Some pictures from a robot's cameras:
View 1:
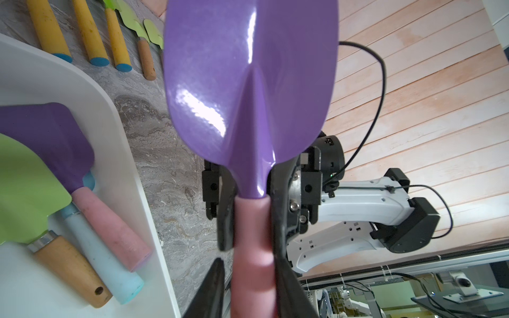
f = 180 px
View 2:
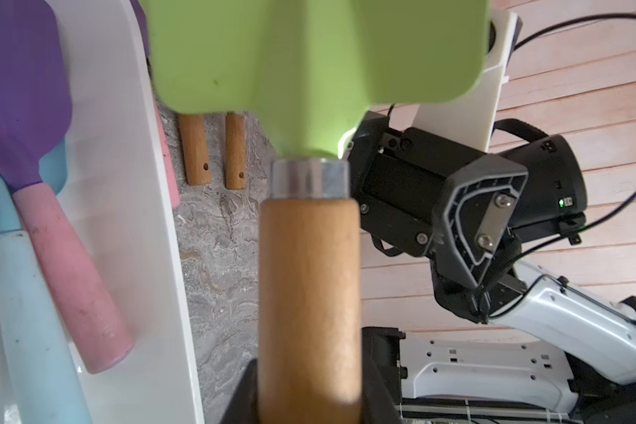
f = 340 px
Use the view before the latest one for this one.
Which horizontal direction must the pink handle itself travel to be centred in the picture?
right
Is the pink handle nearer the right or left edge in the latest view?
left
